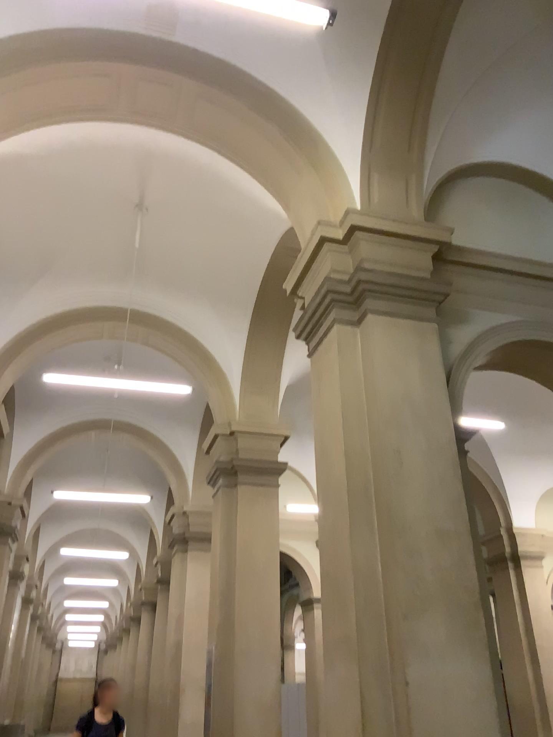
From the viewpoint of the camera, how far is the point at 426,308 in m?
4.48

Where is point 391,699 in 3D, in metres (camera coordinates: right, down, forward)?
(0.62, 1.80, 3.33)

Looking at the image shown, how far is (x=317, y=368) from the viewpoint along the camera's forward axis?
15.0ft

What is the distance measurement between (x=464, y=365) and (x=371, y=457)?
47.5 inches

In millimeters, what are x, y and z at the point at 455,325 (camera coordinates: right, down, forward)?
(1359, -316, 4719)

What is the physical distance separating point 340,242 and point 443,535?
7.30ft

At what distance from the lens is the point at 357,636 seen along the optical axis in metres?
3.55

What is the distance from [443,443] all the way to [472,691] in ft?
4.70

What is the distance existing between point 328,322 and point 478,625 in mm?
2202

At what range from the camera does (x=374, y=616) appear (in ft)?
11.6

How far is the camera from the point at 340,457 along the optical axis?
4043 millimetres

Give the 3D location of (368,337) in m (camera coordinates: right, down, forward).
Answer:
(0.62, -0.20, 4.22)

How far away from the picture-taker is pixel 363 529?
3760mm

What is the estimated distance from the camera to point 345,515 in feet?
12.6

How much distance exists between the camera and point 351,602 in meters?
3.63

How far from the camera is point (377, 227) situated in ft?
15.2
